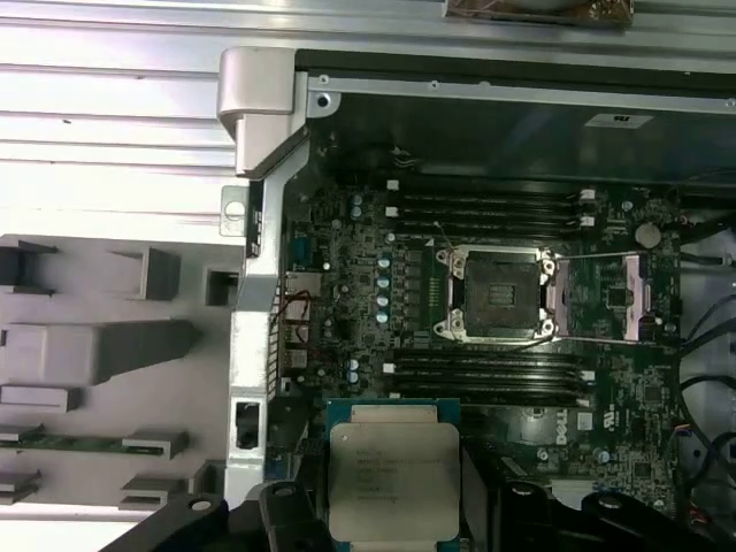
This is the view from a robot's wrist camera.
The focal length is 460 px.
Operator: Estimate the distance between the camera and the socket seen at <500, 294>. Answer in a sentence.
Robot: The socket seen at <500, 294> sits about 35.1 cm away.
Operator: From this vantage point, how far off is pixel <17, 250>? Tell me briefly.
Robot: Approximately 33.5 cm.
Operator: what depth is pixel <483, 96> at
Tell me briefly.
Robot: Maybe 20.7 cm.
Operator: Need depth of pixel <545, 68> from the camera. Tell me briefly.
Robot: 20.7 cm, roughly.
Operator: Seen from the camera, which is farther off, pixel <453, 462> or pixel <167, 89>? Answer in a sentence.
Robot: Pixel <167, 89> sits farther back.
